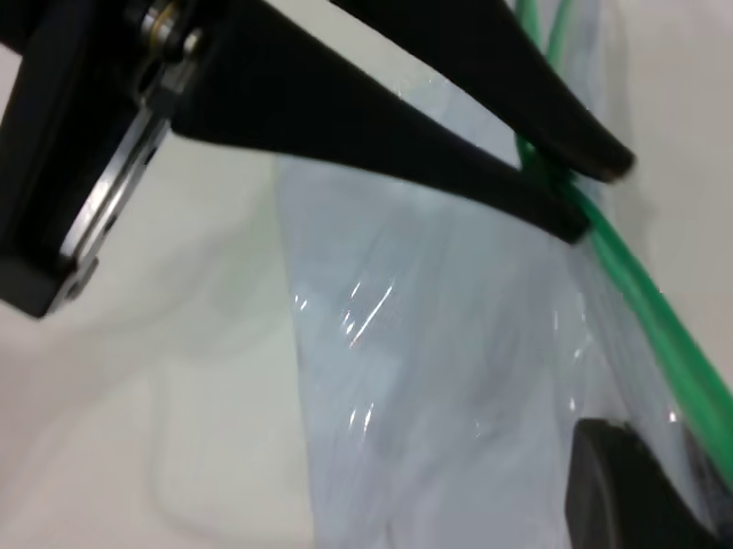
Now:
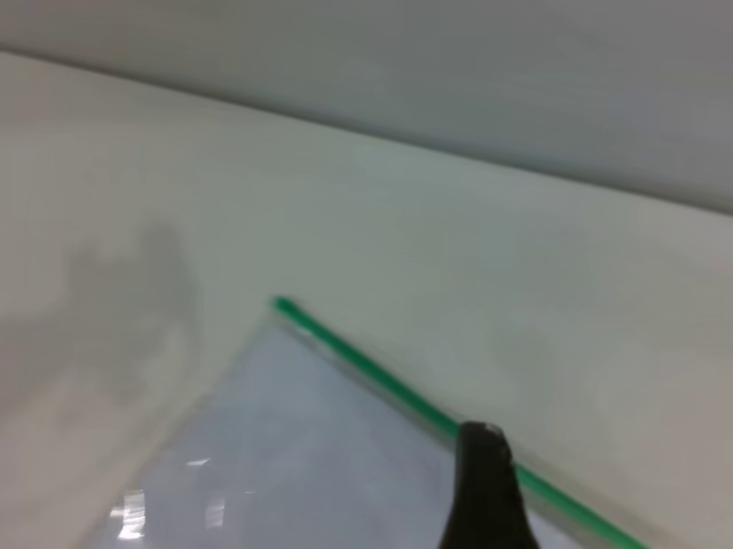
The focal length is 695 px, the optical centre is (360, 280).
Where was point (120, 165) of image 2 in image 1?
out of view
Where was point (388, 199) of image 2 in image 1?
out of view
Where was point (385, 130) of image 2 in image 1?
out of view
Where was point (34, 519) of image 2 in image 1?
[152, 328]
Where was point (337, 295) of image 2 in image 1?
[615, 79]
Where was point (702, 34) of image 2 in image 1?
out of view
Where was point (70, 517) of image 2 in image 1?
[193, 333]
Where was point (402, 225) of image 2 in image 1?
out of view
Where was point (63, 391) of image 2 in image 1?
[209, 176]
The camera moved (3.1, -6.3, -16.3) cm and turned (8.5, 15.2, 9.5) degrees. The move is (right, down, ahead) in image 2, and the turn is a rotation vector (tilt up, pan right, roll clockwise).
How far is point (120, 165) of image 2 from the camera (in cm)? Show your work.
Same point in image 1: out of view, so can't triangulate
Estimated depth ≈ 62.7 cm
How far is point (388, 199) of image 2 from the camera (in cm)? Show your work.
Same point in image 1: out of view, so can't triangulate
Estimated depth ≈ 53.8 cm
